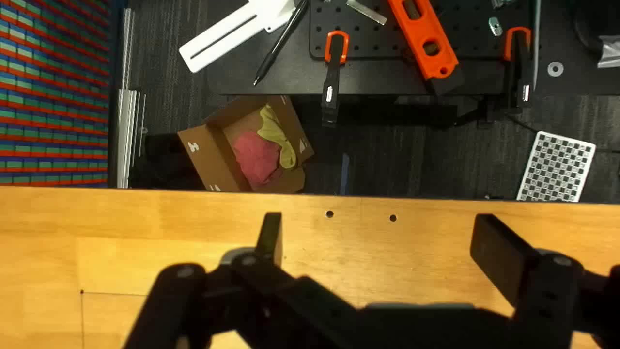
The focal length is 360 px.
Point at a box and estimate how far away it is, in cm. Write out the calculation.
Pixel: (207, 139)
Edge pixels: (200, 178), (301, 127)
Span in pixels = sqrt((301 - 200)**2 + (178 - 127)**2) = 113 px
True span ~ 42.1 cm
Depth = focal length * true span / span in pixels = 360 * 42.1 / 113 = 134.1 cm
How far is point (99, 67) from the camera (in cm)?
134.1
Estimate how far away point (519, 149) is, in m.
1.398
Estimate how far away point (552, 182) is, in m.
1.376
